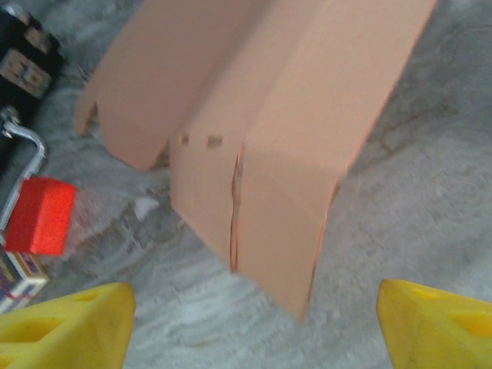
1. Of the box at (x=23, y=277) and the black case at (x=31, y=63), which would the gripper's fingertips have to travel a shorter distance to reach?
box
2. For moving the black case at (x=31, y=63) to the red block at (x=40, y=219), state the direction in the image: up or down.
down
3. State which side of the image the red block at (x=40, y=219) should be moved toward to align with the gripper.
right
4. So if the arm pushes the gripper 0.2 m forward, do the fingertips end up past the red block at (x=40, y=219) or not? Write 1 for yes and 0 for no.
1
